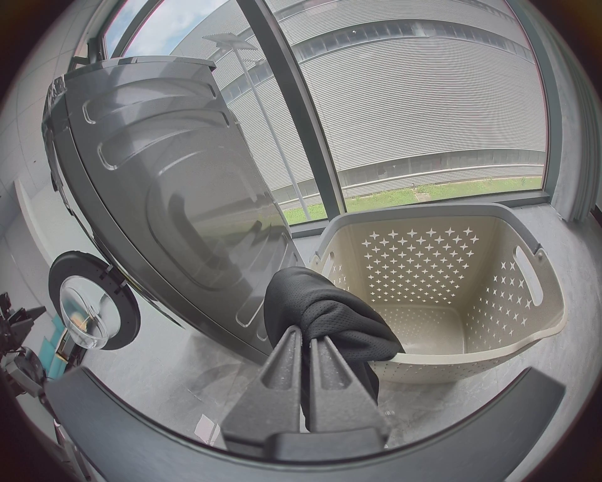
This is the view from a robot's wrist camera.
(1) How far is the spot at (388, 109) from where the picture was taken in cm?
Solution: 48.7 centimetres.
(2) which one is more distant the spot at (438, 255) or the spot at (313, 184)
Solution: The spot at (313, 184).
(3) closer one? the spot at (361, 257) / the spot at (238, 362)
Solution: The spot at (361, 257).
